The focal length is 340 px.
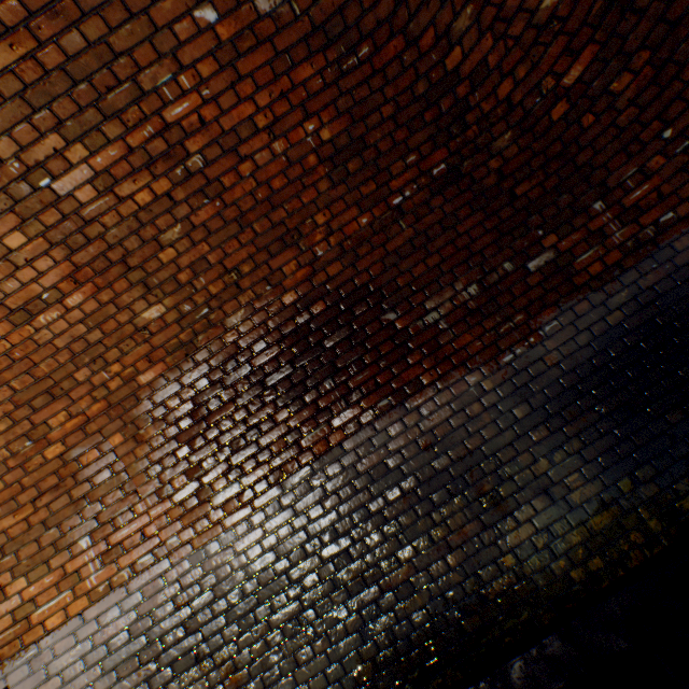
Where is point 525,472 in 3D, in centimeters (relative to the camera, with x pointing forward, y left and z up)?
(241, -127, -89)

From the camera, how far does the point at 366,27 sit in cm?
223

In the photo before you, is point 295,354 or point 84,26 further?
point 295,354

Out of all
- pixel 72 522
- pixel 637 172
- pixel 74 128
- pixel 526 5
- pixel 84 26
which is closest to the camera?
pixel 84 26

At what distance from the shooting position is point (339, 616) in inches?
94.3

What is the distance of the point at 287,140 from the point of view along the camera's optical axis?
242 centimetres

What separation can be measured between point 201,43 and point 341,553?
3.38 metres

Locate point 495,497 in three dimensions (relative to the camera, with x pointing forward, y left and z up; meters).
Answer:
(2.41, -1.06, -1.07)

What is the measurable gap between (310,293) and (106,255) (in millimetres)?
1453

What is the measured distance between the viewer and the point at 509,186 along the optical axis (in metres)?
2.73

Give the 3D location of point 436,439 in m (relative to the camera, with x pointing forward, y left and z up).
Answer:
(2.54, -0.68, -0.70)

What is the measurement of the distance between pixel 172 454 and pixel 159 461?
0.12 metres

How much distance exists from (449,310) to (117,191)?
246cm

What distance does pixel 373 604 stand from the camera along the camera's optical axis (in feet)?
7.81

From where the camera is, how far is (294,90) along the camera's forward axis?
229cm

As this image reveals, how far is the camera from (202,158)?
2318mm

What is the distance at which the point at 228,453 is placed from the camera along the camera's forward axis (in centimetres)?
270

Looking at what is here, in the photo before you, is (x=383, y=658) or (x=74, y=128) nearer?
(x=74, y=128)

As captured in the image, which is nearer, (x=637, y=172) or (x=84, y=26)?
(x=84, y=26)

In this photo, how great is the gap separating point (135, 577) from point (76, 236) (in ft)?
8.27

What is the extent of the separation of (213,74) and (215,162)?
478 mm

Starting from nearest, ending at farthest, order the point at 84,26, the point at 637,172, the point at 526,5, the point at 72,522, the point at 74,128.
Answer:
the point at 84,26, the point at 74,128, the point at 526,5, the point at 637,172, the point at 72,522

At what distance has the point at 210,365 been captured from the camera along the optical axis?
274cm
